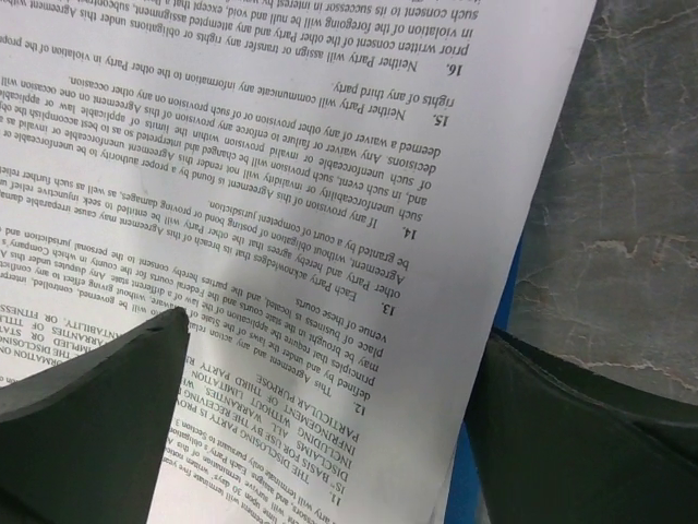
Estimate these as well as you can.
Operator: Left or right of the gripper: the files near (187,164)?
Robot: left
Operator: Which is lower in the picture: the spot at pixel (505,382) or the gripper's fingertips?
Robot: the spot at pixel (505,382)
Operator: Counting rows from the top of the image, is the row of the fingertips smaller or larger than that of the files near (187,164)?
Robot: larger
